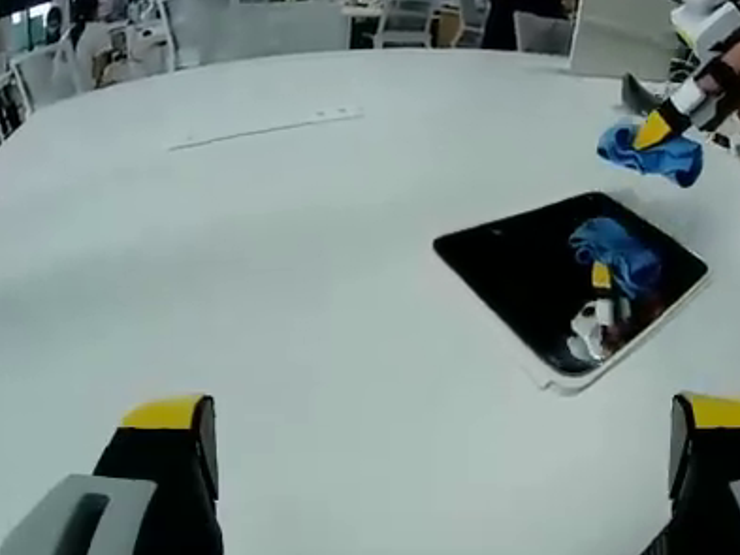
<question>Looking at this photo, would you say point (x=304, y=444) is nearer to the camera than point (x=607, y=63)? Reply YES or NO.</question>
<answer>YES.</answer>
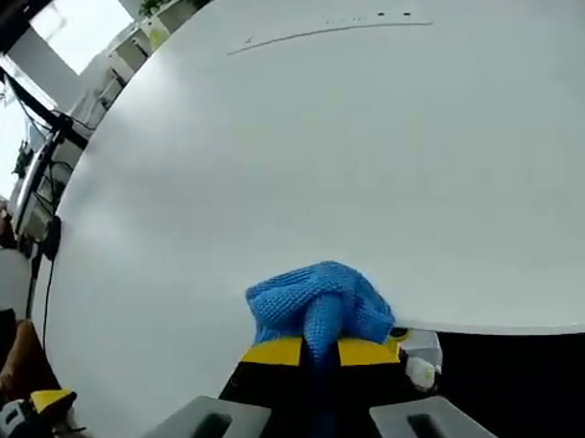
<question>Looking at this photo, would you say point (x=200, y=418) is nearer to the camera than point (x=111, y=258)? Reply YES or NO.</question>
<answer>YES.</answer>
